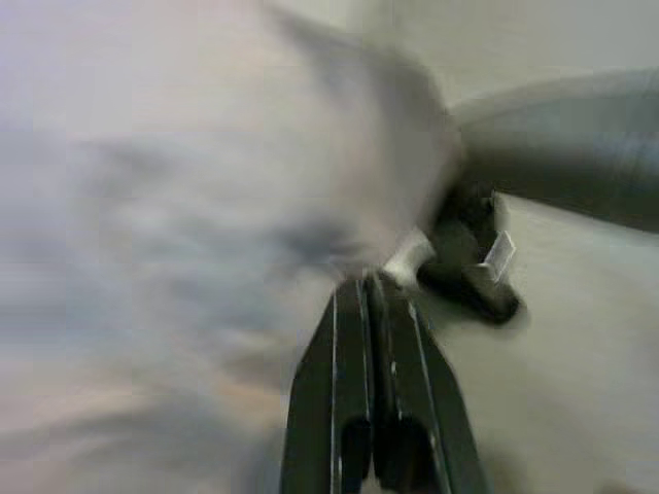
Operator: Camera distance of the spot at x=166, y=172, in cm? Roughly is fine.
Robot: It's about 11 centimetres away.
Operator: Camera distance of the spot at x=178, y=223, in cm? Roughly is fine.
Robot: It's about 11 centimetres away.
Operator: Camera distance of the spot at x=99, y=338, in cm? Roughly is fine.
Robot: It's about 9 centimetres away.
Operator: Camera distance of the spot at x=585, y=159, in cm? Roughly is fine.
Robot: It's about 26 centimetres away.
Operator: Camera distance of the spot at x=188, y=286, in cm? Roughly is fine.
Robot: It's about 10 centimetres away.
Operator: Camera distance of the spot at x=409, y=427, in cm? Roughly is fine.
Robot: It's about 7 centimetres away.
